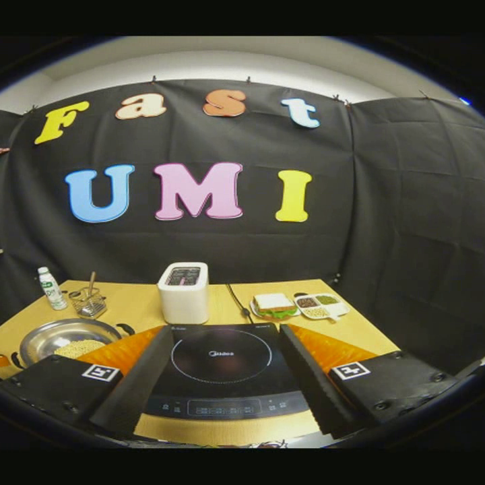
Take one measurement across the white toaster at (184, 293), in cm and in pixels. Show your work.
Actual span ≈ 12.2 cm
Endpoints: (159, 293), (208, 293)
Apparent span = 208 - 159 = 49 px
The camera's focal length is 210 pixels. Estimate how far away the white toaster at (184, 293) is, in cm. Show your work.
Depth = focal length · actual span / apparent span = 210 · 12.2 / 49 = 52.3 cm
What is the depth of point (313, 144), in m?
0.708
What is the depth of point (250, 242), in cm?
85.0
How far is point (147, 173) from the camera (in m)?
0.710
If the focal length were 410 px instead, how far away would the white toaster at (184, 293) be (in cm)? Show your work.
Depth = focal length · actual span / apparent span = 410 · 12.2 / 49 = 102.1 cm
